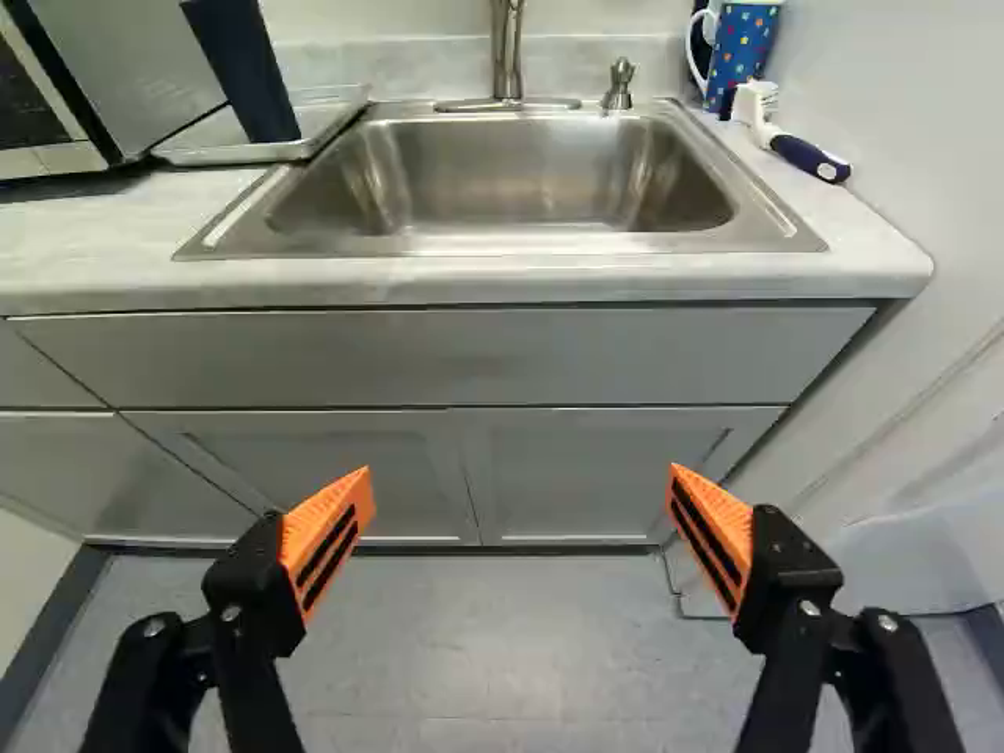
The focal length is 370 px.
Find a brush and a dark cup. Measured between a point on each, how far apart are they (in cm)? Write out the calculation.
Brush: pixel (808, 154), depth ≈ 42.6 cm
Dark cup: pixel (243, 71), depth ≈ 41.3 cm
Offset in the image plane ≈ 65.5 cm
Depth offset = 42.6 − 41.3 = 1.3 cm
Total distance = √(offset in the image plane² + depth offset²) = √(65.5² + 1.3²) = 65.5 cm
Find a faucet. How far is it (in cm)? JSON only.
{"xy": [505, 54], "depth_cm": 54.6}
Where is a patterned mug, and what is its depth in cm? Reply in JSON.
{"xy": [741, 52], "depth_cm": 51.7}
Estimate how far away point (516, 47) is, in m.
0.54
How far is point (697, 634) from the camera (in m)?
0.77
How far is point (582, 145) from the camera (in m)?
0.61
